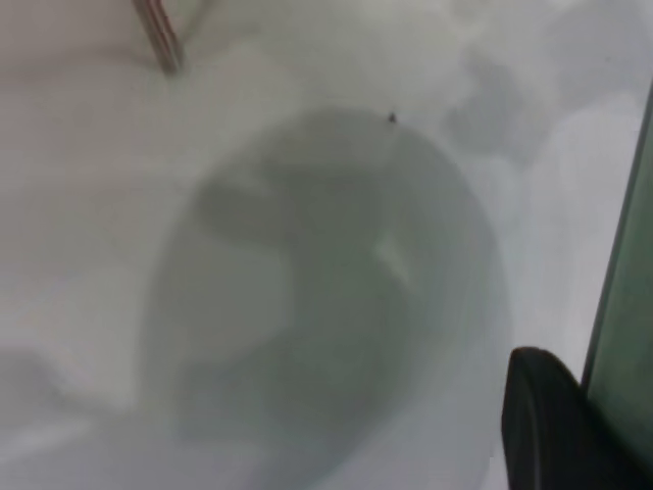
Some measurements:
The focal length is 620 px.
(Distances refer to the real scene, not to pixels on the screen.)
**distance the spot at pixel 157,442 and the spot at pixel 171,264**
My estimate is 2.3 in.

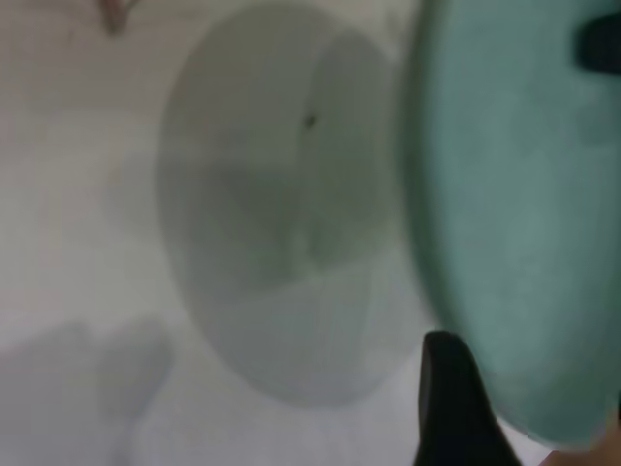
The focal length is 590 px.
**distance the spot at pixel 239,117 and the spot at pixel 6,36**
My estimate is 3.8 in.

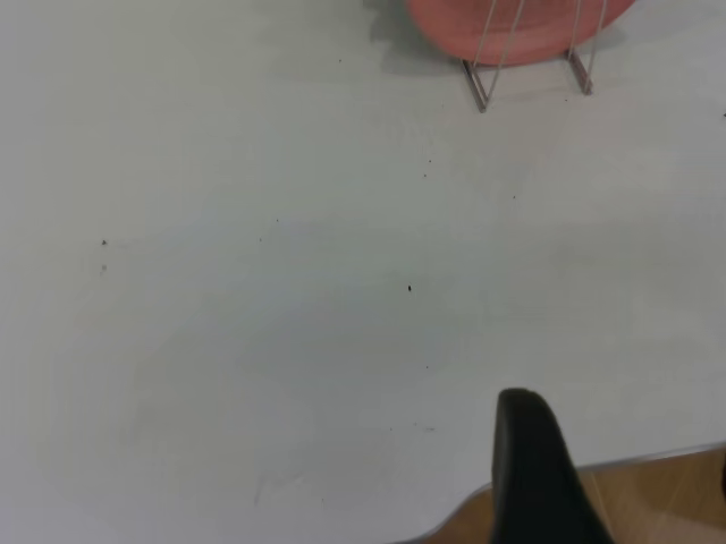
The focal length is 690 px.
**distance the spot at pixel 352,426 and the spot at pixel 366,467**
My estimate is 1.0 in.

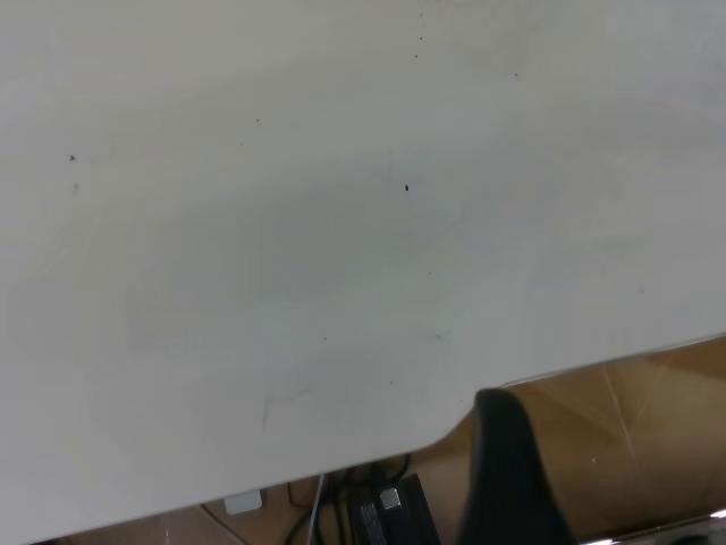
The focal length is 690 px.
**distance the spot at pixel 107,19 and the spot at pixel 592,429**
My estimate is 41.0 in.

